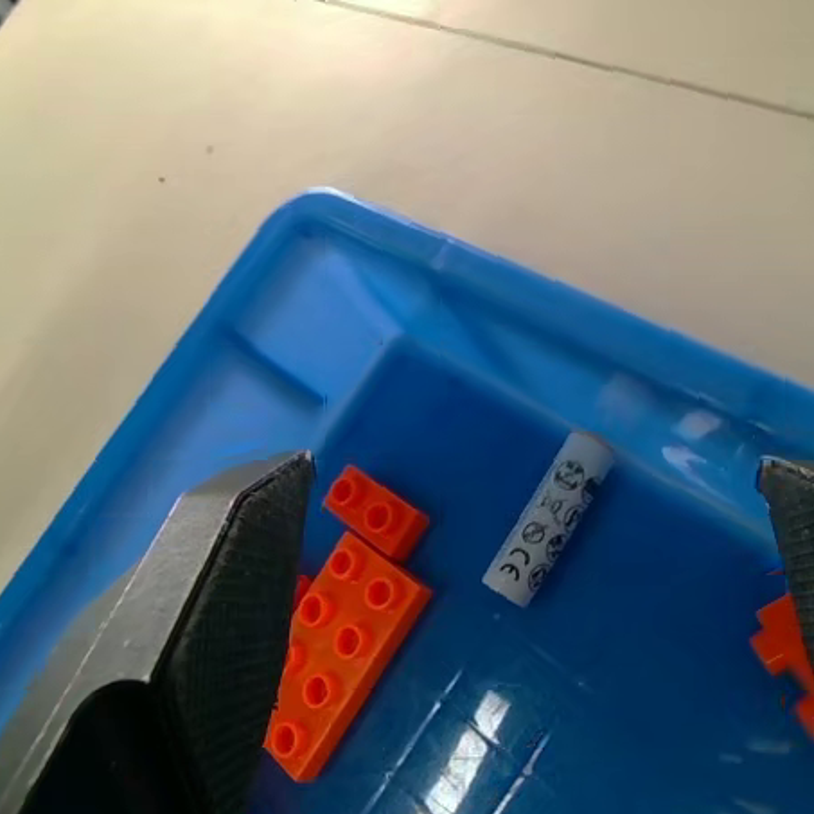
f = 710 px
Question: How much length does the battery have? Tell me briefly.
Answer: Around 0.047 m, longest side.

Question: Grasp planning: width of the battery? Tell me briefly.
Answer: 0.013 m, roughly.

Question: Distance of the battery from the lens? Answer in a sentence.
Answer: I'd say 0.184 m.

